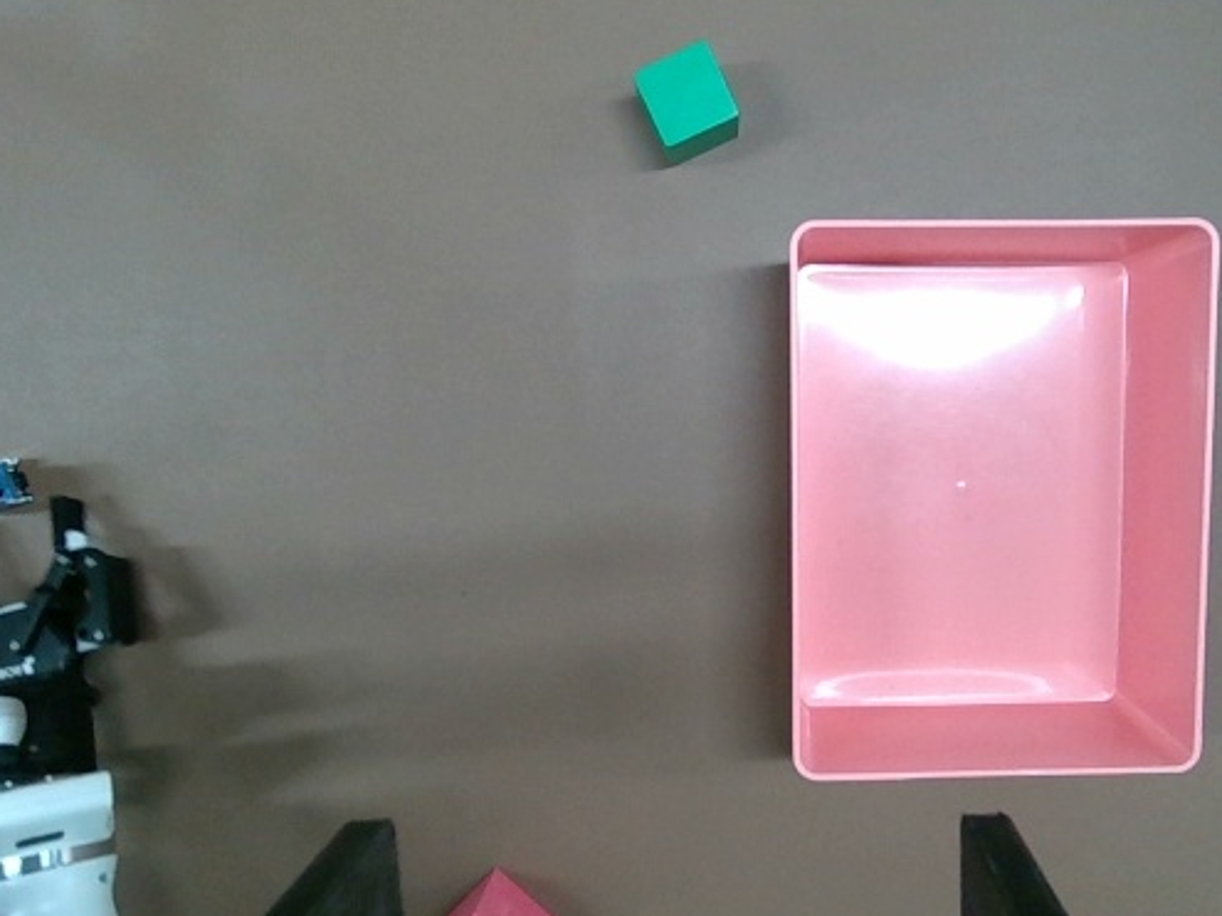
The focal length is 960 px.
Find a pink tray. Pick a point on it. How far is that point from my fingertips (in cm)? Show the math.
Where the fingertips would meet: at (681, 830), depth ~ 16.4 cm
Pink tray: at (1003, 381), depth ~ 63.7 cm
Ahead = object depth - fingertip depth = 63.7 - 16.4 = 47.3 cm
Right of the fingertips ~ 18.4 cm
Down from the fingertips ~ -12.7 cm
Straight-line distance = sqrt(ahead**2 + right**2 + down**2) = sqrt(47.3**2 + 18.4**2 + (-12.7)**2) = 52.3 cm
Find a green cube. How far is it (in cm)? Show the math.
Position in the image: (685, 95)
Edges: (669, 57), (710, 147)
Apparent size = sqrt((710 - 669)**2 + (147 - 57)**2) = 99 px
True size ~ 5.7 cm
Depth = focal length * true size / apparent size = 960 * 5.7 / 99 = 55.3 cm
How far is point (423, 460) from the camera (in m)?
0.64
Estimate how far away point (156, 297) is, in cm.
62.8
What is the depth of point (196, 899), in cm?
67.1
